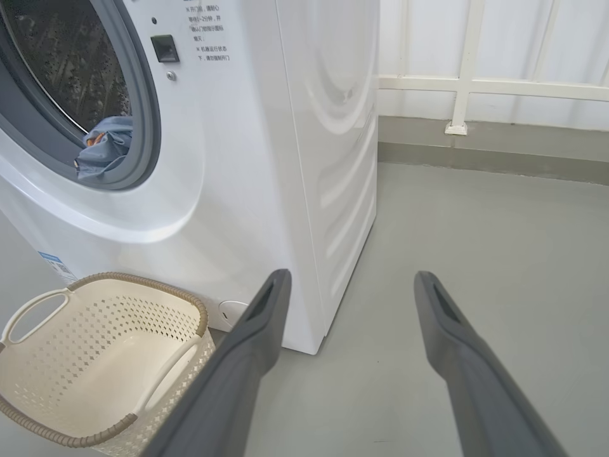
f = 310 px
Of the two, the gasket at pixel [145, 127] and the basket at pixel [6, 393], the one nearest the camera is the gasket.
As for point [240, 85] and point [103, 89], the farther away is point [103, 89].
In the comparison between point [302, 400] and point [523, 256], the closer to the camera is point [302, 400].
